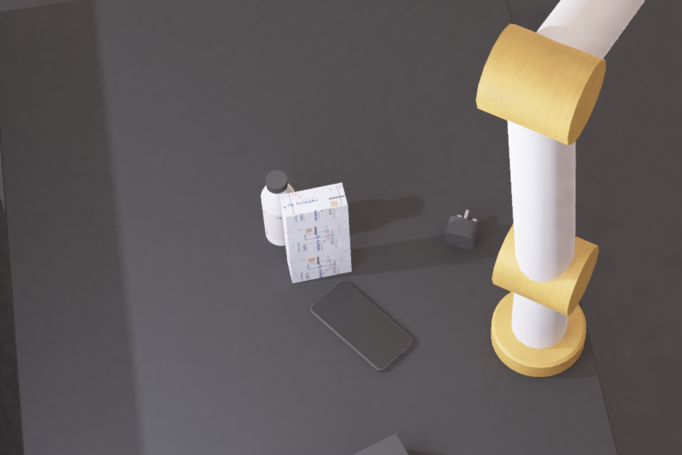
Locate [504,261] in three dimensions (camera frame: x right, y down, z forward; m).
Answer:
(0.207, 0.043, 2.525)

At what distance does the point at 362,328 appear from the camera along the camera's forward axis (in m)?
2.728

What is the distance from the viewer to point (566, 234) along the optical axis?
2.399 m

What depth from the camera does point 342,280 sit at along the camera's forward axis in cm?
277.0

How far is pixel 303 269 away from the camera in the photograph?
2.753 m

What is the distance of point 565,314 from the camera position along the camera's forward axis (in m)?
2.540

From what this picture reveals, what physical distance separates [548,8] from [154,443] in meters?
1.651

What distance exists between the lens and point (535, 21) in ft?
13.018

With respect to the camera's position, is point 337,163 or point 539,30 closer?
point 539,30

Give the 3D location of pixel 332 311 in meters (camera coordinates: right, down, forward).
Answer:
(-0.012, 0.115, 2.744)

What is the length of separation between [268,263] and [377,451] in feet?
1.148

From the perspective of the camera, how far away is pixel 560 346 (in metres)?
2.674

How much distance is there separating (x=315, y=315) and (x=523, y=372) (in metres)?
0.295

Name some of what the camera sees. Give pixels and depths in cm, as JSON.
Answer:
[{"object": "box", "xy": [317, 232], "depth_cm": 267.8}, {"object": "plug", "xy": [462, 231], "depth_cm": 277.2}]

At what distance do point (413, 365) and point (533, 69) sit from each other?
2.439ft

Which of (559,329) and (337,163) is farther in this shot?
(337,163)

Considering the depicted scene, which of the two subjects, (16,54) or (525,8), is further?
(525,8)

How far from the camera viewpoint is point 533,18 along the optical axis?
3972 millimetres
